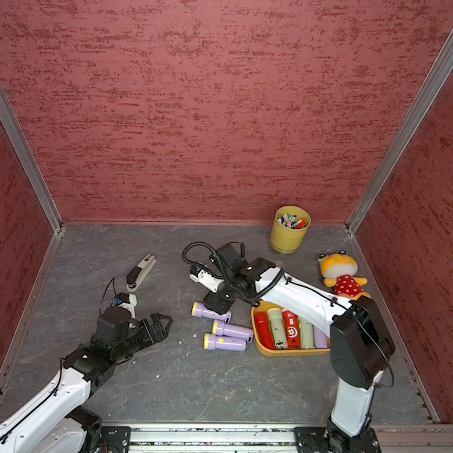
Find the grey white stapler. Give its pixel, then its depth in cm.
(147, 264), 106.7 cm
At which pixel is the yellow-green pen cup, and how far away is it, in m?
(290, 226), 1.050 m
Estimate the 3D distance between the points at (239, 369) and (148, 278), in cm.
42.1
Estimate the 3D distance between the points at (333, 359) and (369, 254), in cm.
79.6
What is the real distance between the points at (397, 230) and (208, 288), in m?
0.681
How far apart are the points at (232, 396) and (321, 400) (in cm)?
23.6
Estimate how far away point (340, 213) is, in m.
1.223
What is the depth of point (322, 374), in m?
0.873
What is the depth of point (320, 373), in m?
0.874
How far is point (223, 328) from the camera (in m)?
0.912
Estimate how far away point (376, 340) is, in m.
0.519
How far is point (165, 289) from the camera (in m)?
1.050
